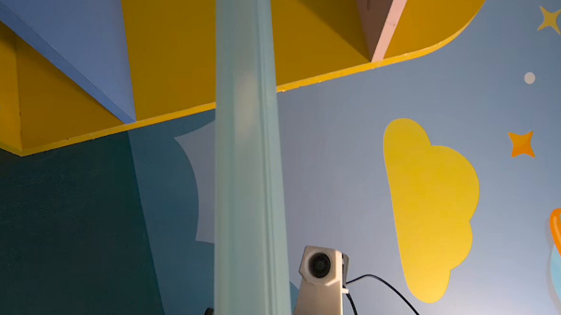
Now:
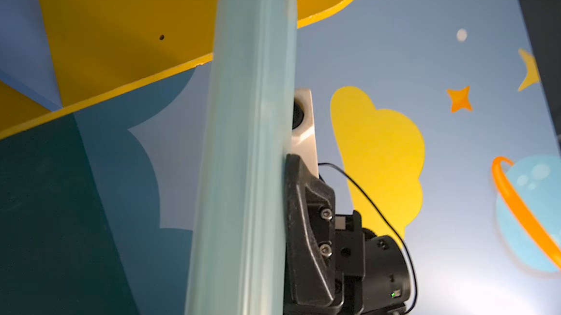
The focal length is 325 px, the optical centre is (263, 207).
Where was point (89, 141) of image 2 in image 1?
[135, 146]
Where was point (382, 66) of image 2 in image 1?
[441, 101]
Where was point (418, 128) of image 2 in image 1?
[474, 169]
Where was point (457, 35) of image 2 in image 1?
[524, 78]
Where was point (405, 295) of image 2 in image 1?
moved
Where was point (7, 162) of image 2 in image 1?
[65, 165]
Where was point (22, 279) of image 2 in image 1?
[69, 287]
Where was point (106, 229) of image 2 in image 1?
[144, 237]
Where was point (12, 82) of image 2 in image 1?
[96, 95]
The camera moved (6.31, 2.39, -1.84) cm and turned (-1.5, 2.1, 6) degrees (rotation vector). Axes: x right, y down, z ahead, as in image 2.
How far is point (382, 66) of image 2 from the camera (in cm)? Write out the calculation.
Match in image 1: (441, 101)
Lens distortion: small, but non-square pixels can throw off triangulation
Depth ≈ 69.2 cm
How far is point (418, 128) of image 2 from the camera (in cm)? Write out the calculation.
Match in image 1: (474, 169)
Lens distortion: small
Without the rotation = (474, 169) rotated by (1.5, -2.1, -6) degrees = (453, 140)
Disparity in x = 453 − 418 = 35 px
Pixels from centre = 453 − 263 = 190 px
Depth = (focal length × move right − pixels from centre × move ahead) ÷ disparity = (325 × 6.31 − 190 × (-1.84)) ÷ 35 = (2050.75 − (-349.6)) ÷ 35 = 2400.35 ÷ 35 = 68.6 cm
